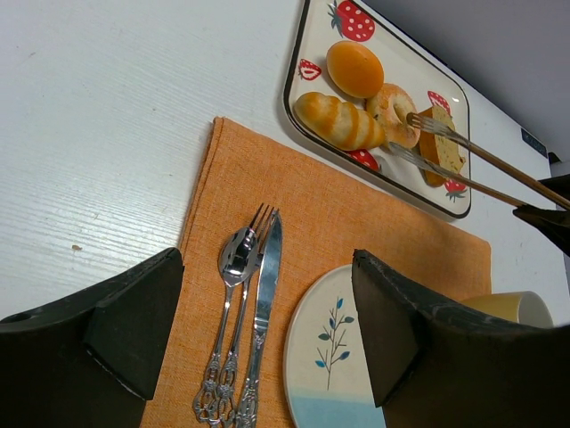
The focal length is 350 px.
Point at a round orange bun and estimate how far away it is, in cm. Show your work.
Pixel: (354, 69)
Opposite edges: (332, 46), (378, 92)
Size in pixels = √((378 − 332)² + (92 − 46)²) = 65 px
Physical size ≈ 8.3 cm
Distance = focal length × physical size / size in pixels = 350 × 8.3 / 65 = 44.7 cm
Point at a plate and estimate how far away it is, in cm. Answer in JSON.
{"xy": [329, 396], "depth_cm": 34.1}
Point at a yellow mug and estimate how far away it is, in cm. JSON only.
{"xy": [525, 308], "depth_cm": 41.3}
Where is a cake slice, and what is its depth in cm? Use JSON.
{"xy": [438, 149], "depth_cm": 50.7}
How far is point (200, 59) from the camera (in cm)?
37.1
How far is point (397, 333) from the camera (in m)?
0.092
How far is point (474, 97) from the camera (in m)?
0.674
